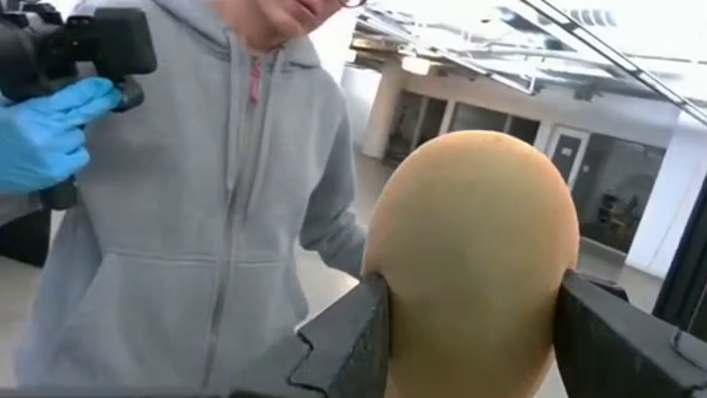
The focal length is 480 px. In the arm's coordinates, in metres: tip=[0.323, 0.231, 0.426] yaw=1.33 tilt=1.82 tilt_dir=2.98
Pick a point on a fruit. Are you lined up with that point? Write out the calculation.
Fruit: at (471, 281)
Spot straight below the gripper: (467, 290)
Error right in the picture: about -0.003 m
Error up in the picture: about -0.014 m
Picture right, in the arm's axes = (cos(yaw), sin(yaw)) = (cos(1.33), sin(1.33)) = (0.238, 0.971)
Picture up, in the arm's axes = (-sin(yaw), cos(yaw)) = (-0.971, 0.238)
Move = error right * picture right + error up * picture up = -0.003 * (0.238, 0.971) + (-0.014) * (-0.971, 0.238) = (0.013, -0.006) m
Target = tip + move = (0.323, 0.231) + (0.013, -0.006) = (0.336, 0.225) m
Length of the move = sqrt(0.013^2 + (-0.006)^2) = 0.014 m
Lined up (within 0.02 m)? 0.014 < 0.02, so yes
